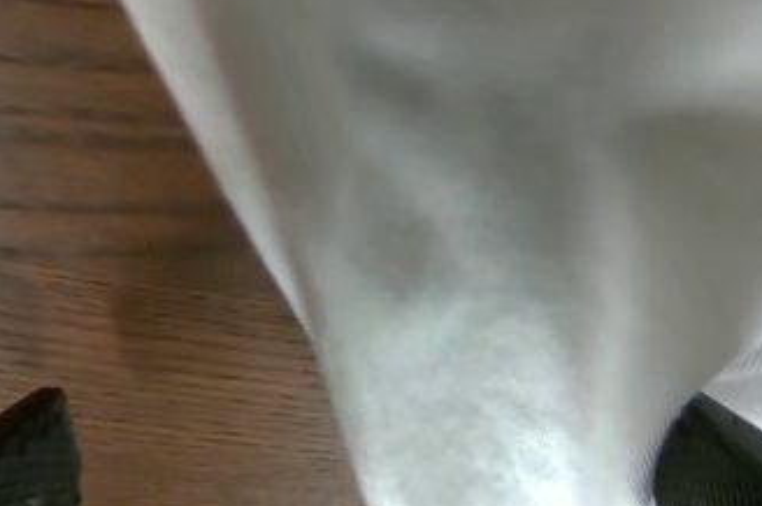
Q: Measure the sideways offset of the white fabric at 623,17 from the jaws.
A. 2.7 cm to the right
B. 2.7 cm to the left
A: A
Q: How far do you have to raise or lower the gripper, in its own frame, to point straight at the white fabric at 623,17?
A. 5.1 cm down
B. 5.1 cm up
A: B
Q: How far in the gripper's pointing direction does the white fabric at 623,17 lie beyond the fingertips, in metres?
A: 0.006 m
